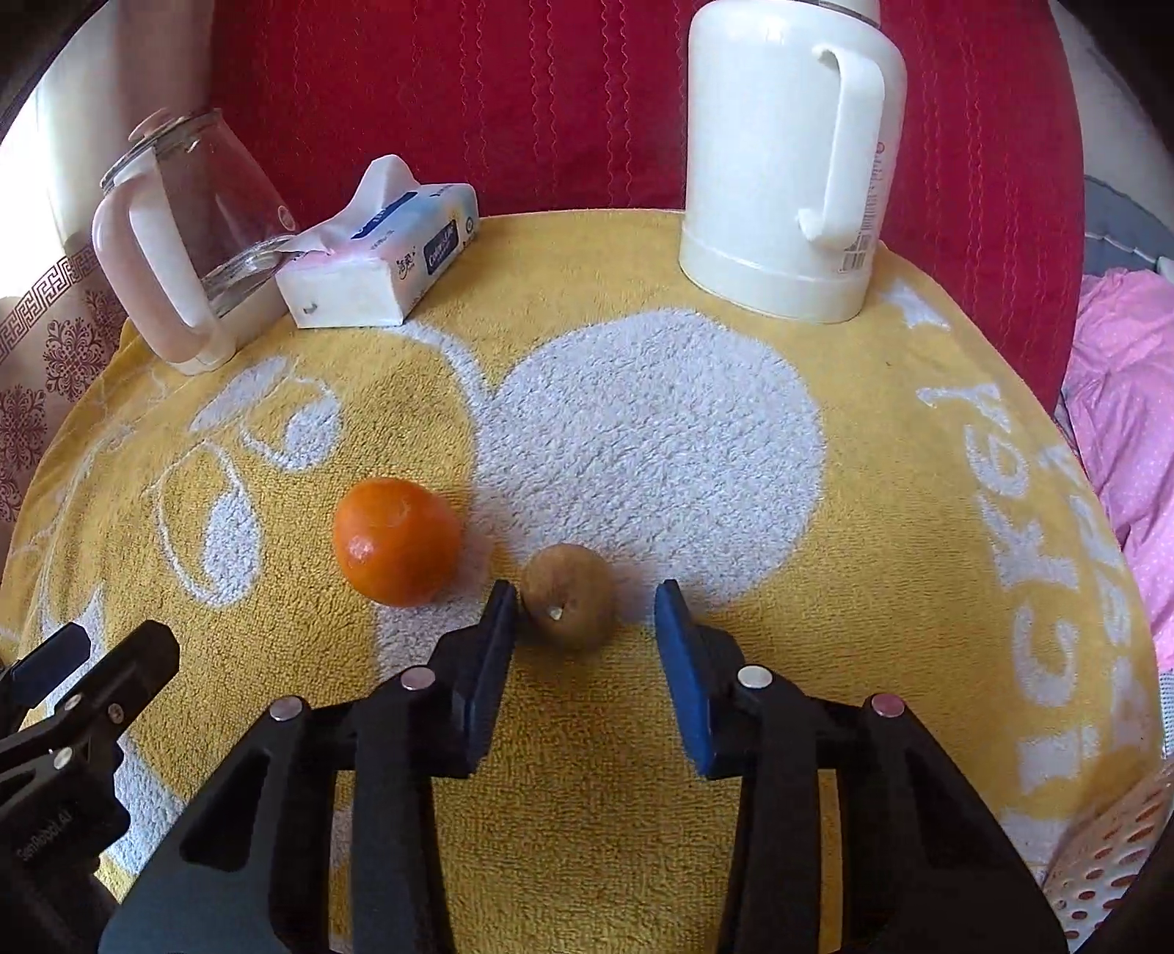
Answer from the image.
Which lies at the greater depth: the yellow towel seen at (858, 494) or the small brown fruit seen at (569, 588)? yellow towel
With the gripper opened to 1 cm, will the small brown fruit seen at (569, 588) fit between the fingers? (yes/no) no
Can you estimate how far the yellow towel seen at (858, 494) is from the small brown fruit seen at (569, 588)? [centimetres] 11.1
